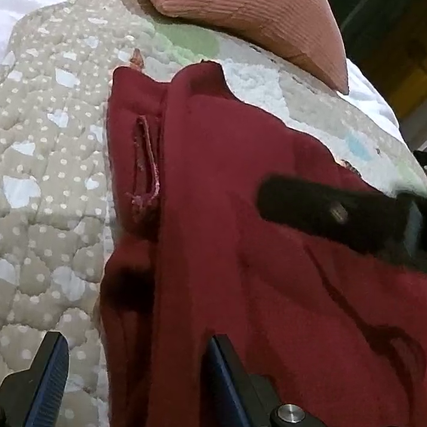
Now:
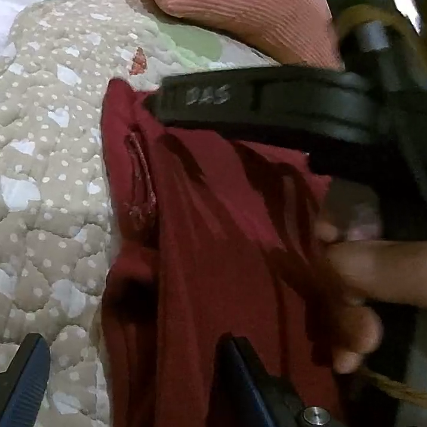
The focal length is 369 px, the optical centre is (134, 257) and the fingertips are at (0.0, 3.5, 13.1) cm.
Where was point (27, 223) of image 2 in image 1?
[28, 218]
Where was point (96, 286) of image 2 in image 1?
[94, 274]
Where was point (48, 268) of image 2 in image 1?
[49, 257]
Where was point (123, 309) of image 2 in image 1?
[119, 298]
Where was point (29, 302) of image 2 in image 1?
[32, 287]
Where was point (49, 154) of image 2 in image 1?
[49, 153]
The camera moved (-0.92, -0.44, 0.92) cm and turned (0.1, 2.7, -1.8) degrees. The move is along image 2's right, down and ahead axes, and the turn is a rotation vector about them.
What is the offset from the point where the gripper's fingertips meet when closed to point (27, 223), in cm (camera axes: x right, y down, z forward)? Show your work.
Match in image 1: (28, 218)
Lens distortion: small
Without the rotation = (28, 218) rotated by (-0.1, -2.7, 1.8) degrees = (10, 214)
Shift in x = 10 - 27 = -17 px
Pixels from centre = 10 - 134 = -124 px
Depth = (focal length * move right - pixels from centre * move ahead) / shift = (369 * (-0.92) - (-124) * 0.92) / (-17) = (-339.48 - (-114.08)) / (-17) = -225.4 / (-17) = 13.3 cm
Right of the camera ~ -4.0 cm
Down from the camera ~ -1.3 cm
Offset = (right, down, depth) - fingertips = (-4.0, -1.3, 13.3) - (0.0, 3.5, 13.1) = (-4.0, -4.8, 0.2) cm
Between the fingers? no
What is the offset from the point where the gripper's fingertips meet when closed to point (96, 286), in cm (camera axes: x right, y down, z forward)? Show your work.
Match in image 1: (94, 274)
Lens distortion: small
Without the rotation = (94, 274) rotated by (-0.1, -2.7, 1.8) degrees = (76, 273)
Shift in x = 76 - 96 = -20 px
Pixels from centre = 76 - 134 = -58 px
Depth = (focal length * move right - pixels from centre * move ahead) / shift = (369 * (-0.92) - (-58) * 0.92) / (-20) = (-339.48 - (-53.36)) / (-20) = -286.12 / (-20) = 14.3 cm
Right of the camera = (x - centre x) * depth / focal length = (96 - 134) * 14.3 / 369 = -1.5 cm
Down from the camera = (y - centre y) * depth / focal length = (286 - 257) * 14.3 / 369 = 1.1 cm
Offset = (right, down, depth) - fingertips = (-1.5, 1.1, 14.3) - (0.0, 3.5, 13.1) = (-1.5, -2.4, 1.2) cm
Between the fingers? no
